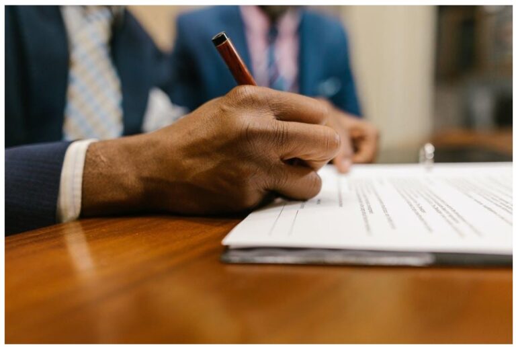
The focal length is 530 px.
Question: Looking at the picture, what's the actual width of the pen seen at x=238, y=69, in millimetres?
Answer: 12

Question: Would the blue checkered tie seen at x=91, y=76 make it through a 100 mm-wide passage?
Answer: Yes.

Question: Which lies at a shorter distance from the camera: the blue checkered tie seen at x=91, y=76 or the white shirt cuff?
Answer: white shirt cuff

